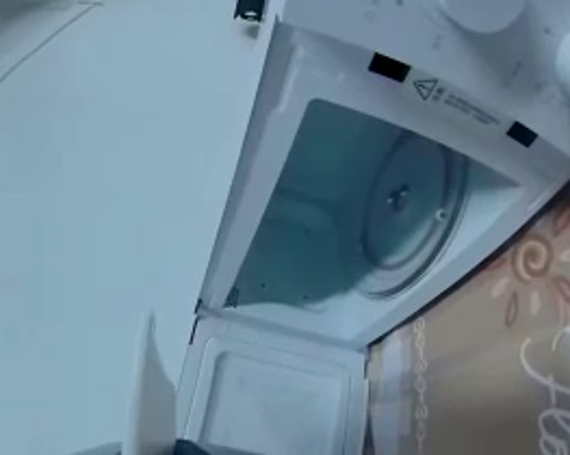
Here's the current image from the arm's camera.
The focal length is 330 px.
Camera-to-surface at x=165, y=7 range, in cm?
210.7 centimetres
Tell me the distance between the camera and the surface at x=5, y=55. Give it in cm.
129.0 centimetres
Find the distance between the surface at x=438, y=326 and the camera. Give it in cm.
35.3 centimetres
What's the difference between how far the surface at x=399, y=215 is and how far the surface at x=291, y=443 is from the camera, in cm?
6.5 centimetres
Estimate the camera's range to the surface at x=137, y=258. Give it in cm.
78.2 centimetres
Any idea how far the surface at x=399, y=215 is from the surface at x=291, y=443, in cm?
29.7 centimetres
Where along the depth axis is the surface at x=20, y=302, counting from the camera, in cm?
59.0 centimetres
